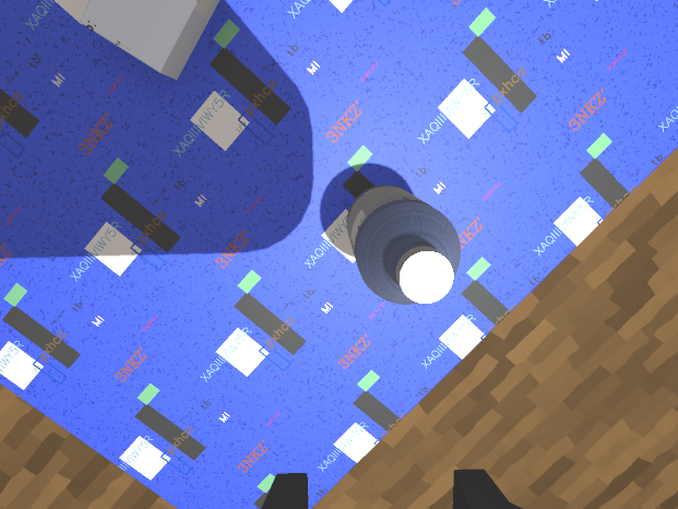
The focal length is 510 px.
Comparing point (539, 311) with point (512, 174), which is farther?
point (539, 311)

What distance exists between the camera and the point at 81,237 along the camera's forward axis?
0.454 meters

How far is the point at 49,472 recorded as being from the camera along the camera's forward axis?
1.212m

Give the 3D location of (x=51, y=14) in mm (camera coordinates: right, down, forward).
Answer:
(-234, -195, 413)

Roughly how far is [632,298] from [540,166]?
2.905ft

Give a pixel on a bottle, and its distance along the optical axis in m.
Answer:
(402, 245), 0.300 m

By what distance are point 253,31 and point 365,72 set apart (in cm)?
9.9

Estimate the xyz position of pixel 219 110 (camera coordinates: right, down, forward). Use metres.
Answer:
(-0.102, -0.123, 0.435)

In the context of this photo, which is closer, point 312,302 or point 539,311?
point 312,302

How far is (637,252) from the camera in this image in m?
1.143

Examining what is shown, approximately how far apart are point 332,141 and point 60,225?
0.253 meters

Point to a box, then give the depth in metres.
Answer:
(152,25), 0.374 metres

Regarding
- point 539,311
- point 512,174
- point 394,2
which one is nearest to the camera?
point 394,2

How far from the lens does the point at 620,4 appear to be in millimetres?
428

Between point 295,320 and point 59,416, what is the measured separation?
250mm

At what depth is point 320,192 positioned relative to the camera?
453mm

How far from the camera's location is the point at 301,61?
428mm

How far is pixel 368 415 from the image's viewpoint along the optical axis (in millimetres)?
504

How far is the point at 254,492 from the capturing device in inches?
20.40
